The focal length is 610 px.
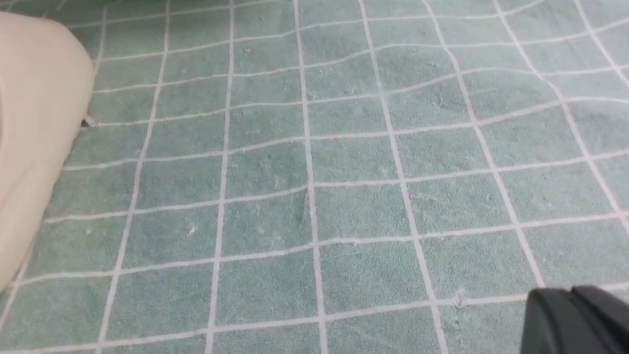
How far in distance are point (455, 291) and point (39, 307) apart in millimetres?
195

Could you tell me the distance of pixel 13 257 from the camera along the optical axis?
0.996 ft

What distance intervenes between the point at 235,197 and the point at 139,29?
224 mm

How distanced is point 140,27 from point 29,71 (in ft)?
0.49

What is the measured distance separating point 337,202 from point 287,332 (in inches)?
3.21

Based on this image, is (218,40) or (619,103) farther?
(218,40)

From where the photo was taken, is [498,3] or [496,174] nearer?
[496,174]

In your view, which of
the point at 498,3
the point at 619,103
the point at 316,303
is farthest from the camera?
the point at 498,3

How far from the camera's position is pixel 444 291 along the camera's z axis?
0.27 meters

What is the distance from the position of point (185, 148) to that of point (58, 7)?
265 millimetres

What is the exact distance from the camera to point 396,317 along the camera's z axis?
263 millimetres

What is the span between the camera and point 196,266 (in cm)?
29.9

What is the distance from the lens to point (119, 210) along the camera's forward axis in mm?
336

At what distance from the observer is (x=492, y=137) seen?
1.128 feet

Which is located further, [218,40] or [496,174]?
[218,40]

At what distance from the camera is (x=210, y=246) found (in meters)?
0.31

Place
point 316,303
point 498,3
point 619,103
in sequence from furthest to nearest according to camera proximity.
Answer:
point 498,3
point 619,103
point 316,303

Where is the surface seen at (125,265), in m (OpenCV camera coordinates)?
(-0.095, 0.044, 0.306)

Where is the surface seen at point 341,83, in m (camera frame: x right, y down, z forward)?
(0.017, -0.061, 0.401)

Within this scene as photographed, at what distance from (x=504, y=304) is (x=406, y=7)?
275 millimetres

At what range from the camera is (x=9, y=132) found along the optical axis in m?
0.32

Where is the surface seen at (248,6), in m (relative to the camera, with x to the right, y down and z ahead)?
(-0.053, -0.137, 0.495)

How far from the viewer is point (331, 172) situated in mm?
337
